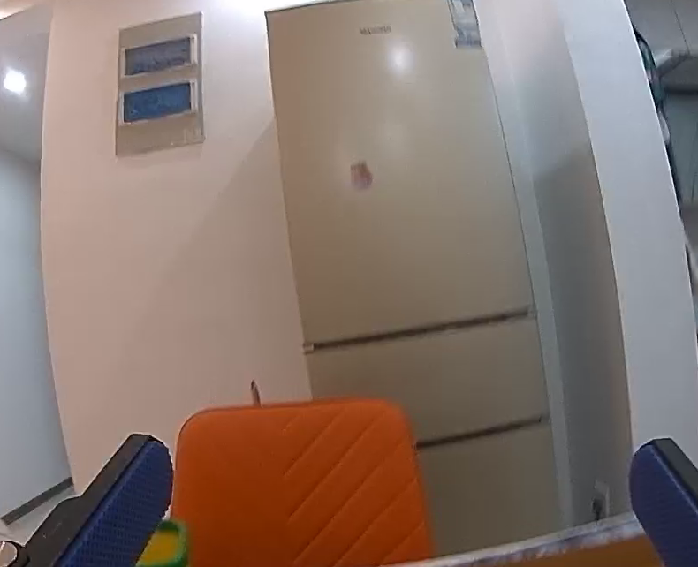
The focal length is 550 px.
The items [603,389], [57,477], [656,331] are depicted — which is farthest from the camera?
[57,477]

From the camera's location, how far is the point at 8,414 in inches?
112.80

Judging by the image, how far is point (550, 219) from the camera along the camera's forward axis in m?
1.605

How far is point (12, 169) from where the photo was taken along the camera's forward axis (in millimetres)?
3178

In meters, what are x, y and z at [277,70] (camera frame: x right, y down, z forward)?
(-0.172, -0.494, 1.192)

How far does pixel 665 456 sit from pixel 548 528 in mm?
1221

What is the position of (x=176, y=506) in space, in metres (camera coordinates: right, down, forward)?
(-0.249, 0.312, 0.695)

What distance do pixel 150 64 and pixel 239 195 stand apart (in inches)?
23.92

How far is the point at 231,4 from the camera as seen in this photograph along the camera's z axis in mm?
1733

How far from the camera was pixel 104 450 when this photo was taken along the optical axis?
162.4 cm

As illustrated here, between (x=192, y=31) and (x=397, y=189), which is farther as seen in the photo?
(x=192, y=31)

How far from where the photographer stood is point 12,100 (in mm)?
2475

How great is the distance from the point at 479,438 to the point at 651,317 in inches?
21.92

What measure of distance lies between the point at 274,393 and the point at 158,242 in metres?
0.605

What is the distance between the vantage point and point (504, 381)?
1139 millimetres

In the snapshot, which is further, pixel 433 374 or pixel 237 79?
pixel 237 79

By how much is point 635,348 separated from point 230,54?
155.8 cm

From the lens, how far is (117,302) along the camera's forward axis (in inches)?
65.35

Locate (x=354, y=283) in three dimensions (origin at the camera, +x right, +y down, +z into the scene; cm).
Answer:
(1.2, 0.1, 115.6)

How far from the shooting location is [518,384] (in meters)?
1.139

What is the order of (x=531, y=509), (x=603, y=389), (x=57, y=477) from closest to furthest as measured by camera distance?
(x=531, y=509) < (x=603, y=389) < (x=57, y=477)

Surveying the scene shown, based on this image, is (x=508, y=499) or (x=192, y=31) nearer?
(x=508, y=499)

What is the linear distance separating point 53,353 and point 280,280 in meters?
0.836
